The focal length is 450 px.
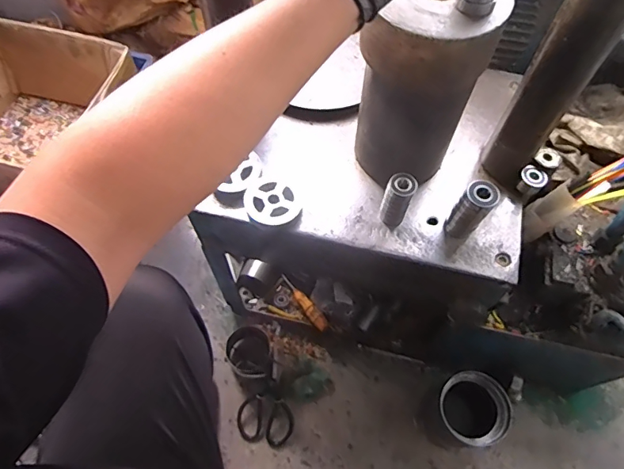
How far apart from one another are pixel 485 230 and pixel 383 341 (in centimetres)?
42.8

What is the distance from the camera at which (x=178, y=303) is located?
0.56 meters

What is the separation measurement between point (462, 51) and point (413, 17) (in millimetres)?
58

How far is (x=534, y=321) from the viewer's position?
30.54 inches

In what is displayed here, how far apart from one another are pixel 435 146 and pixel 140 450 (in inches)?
20.21

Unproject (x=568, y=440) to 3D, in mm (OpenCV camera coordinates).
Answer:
(523, 422, 927)

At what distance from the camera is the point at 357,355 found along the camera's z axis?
990 millimetres

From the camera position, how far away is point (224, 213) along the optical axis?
25.19 inches

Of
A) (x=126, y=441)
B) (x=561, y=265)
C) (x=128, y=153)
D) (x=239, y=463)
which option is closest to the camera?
(x=128, y=153)

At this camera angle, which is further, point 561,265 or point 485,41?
point 561,265

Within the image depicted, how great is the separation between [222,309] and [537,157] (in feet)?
2.33

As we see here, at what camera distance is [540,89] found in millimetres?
525

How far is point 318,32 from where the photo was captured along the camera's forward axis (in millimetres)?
332

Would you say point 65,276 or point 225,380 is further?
point 225,380

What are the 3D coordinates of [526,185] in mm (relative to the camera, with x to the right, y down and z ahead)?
(303, -69, 640)

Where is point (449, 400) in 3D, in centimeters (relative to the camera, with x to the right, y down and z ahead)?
(28.5, 34.4, 94.1)

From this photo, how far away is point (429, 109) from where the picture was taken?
516 millimetres

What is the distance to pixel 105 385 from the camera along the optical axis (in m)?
0.49

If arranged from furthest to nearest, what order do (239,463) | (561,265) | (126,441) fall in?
(239,463), (561,265), (126,441)

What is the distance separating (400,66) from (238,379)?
0.74 metres

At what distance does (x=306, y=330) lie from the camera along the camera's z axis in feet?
3.28

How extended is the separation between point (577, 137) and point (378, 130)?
0.42 m

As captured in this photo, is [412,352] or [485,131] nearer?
[485,131]
